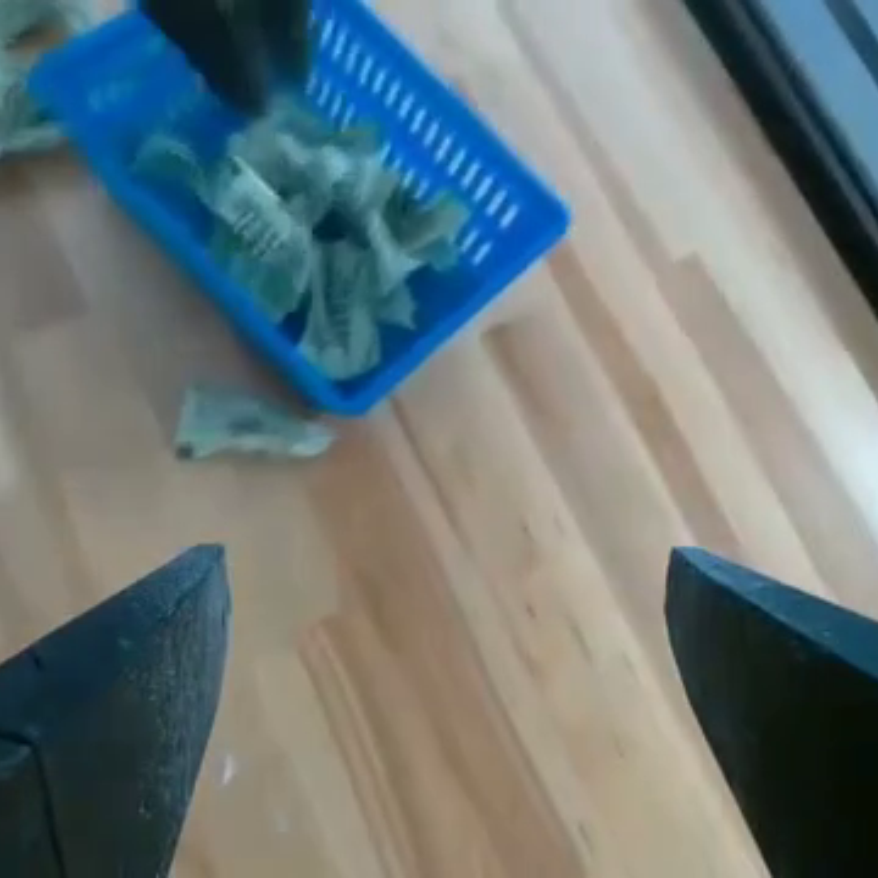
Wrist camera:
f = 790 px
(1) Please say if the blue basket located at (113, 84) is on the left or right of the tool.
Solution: Left, that's it.
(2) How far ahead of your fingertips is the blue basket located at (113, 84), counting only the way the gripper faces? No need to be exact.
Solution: Roughly 20 centimeters.
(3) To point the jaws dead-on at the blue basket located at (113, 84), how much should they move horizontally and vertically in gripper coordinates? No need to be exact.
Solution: Go 10 centimeters to the left and 8 centimeters up.
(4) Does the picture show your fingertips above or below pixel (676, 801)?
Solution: In the picture, the fingertips are above pixel (676, 801).
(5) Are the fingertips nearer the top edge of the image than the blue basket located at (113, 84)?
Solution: No.
